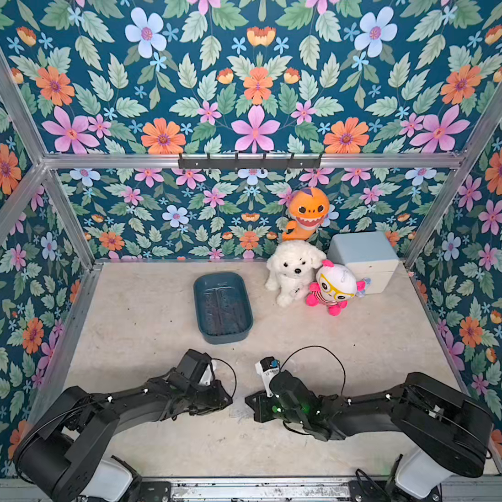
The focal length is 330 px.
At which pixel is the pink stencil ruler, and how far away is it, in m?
(217, 304), 1.094 m
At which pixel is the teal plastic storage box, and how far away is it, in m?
(222, 301), 1.119 m
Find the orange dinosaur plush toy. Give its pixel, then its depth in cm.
(309, 208), 98.3 cm
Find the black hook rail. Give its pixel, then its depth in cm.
(259, 161), 93.0 cm
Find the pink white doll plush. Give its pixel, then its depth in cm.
(335, 285), 96.5 cm
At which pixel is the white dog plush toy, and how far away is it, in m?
(291, 264), 0.981 m
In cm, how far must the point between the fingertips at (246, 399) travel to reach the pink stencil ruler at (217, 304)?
32.9
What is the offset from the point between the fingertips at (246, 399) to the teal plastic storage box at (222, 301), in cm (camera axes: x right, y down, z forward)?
-6.9, -25.2, 23.1
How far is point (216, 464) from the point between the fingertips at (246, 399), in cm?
17.2
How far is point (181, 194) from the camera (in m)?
1.060
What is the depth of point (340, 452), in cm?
82.3
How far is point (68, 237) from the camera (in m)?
1.146
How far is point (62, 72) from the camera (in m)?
0.797
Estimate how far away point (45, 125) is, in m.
0.889
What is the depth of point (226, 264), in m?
1.238
